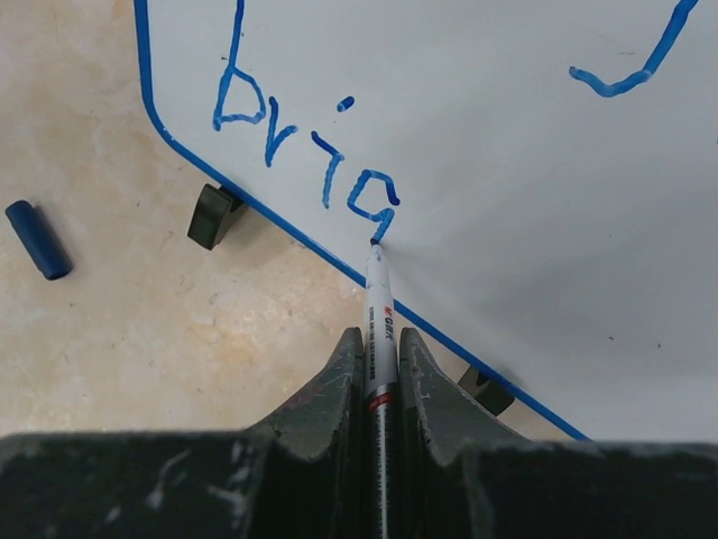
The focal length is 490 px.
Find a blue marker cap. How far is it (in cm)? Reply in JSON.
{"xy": [35, 235], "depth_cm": 24.2}
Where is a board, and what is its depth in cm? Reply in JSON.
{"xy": [597, 157], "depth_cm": 13.2}
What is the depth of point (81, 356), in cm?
24.8
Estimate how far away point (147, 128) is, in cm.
24.9
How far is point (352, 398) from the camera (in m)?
0.09
